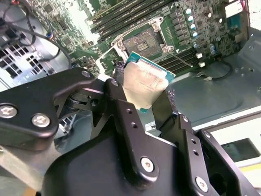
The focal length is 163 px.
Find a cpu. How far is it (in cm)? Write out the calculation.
Position in the image: (145, 83)
Edge pixels: (123, 73), (160, 94)
Apparent size = √((160 - 123)² + (94 - 73)²) = 43 px
Real size ≈ 4.0 cm
Distance = focal length × real size / apparent size = 163 × 4.0 / 43 = 15.2 cm
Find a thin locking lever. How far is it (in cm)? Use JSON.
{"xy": [179, 58], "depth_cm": 31.1}
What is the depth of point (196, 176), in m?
0.069
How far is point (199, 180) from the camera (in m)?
0.068
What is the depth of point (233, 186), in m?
0.080
